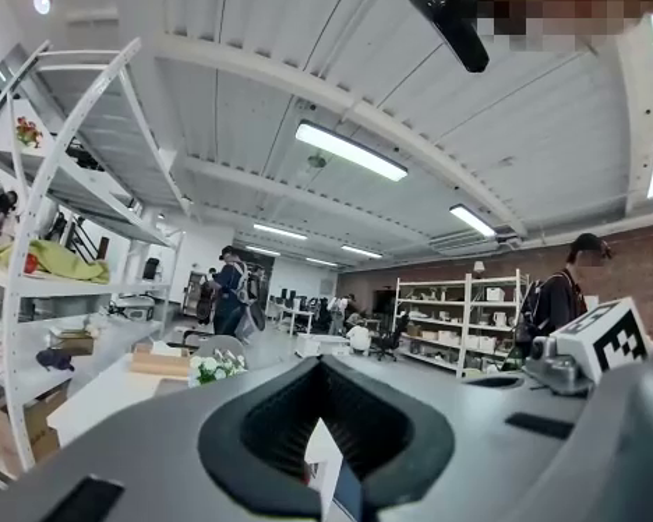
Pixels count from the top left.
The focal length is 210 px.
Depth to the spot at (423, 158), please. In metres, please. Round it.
1.98

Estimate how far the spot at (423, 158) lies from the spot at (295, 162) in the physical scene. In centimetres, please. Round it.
165

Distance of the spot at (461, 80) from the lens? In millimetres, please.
1219

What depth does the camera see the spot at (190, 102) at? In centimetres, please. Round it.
167

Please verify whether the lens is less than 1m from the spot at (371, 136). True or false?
false

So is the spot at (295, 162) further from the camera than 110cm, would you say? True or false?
true

